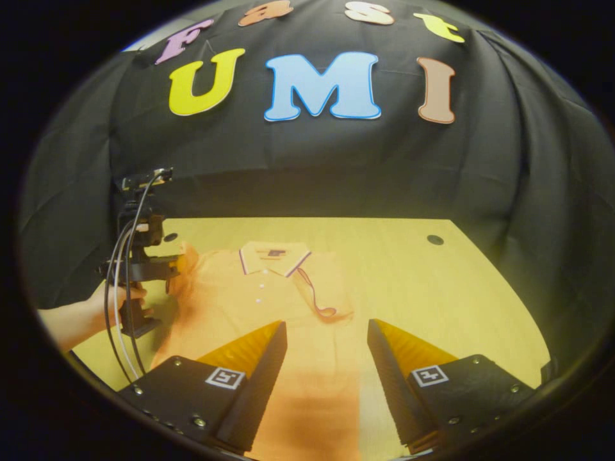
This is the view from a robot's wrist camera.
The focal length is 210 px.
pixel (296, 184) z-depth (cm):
62.0
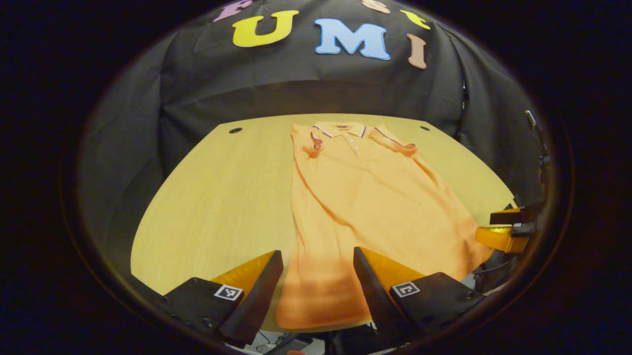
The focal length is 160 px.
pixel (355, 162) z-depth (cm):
33.7
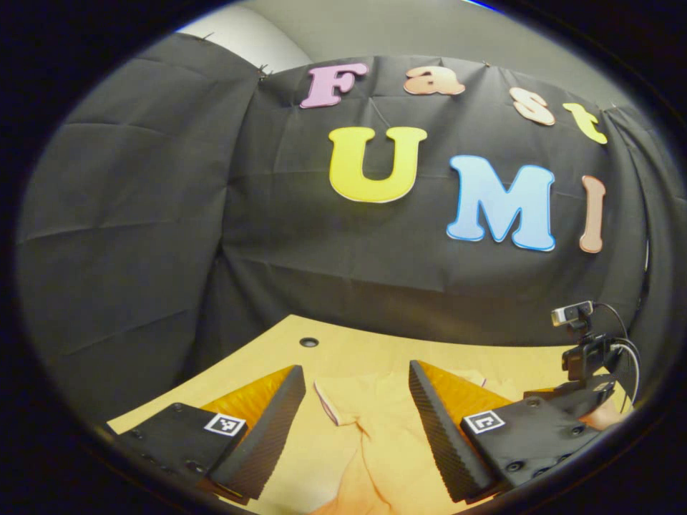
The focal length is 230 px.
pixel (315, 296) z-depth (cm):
82.5
